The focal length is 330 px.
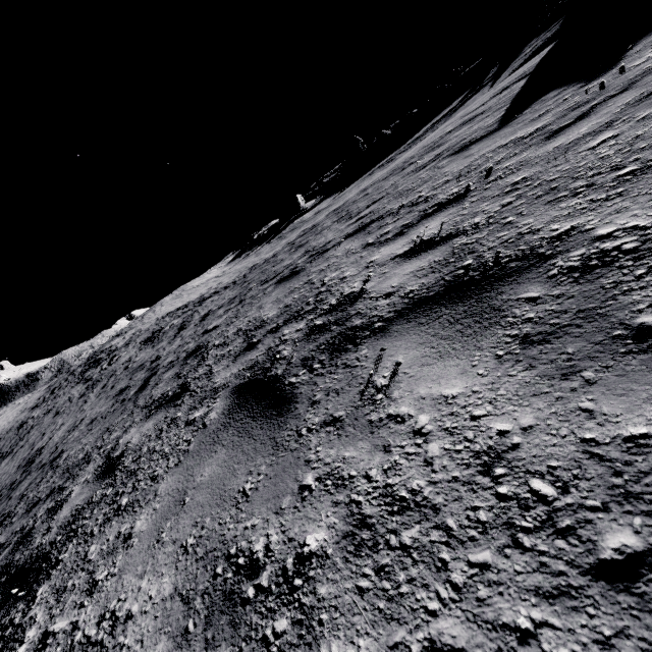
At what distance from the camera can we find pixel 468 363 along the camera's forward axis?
55.2 inches

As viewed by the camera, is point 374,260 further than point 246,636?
Yes

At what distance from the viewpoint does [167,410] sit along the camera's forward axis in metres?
4.13

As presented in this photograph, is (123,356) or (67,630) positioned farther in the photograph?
(123,356)

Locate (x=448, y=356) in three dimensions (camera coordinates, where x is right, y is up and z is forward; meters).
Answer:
(0.57, -0.14, 1.52)

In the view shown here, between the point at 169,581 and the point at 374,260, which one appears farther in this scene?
the point at 374,260

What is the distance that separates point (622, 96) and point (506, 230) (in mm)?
2216

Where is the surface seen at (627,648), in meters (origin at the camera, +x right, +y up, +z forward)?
(0.54, -0.57, 0.58)

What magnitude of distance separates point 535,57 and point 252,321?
52.9ft

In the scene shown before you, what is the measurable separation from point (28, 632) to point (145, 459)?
1.29 m

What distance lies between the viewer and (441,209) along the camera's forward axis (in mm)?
3621

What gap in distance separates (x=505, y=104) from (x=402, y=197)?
402cm

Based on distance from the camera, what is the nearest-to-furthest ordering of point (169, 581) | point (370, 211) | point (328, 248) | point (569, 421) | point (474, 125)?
point (569, 421) → point (169, 581) → point (328, 248) → point (370, 211) → point (474, 125)

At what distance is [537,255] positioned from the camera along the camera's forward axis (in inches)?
68.2

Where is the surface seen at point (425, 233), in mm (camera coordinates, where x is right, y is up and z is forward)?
(995, 924, 3266)

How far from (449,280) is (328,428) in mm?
1226

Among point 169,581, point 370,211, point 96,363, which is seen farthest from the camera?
point 96,363

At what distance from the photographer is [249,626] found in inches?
41.9

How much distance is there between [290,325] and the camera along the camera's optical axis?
11.8 feet

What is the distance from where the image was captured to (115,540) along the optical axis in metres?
2.17

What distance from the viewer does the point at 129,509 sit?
242cm

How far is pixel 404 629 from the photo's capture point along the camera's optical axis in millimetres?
799

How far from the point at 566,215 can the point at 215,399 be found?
3.12 metres
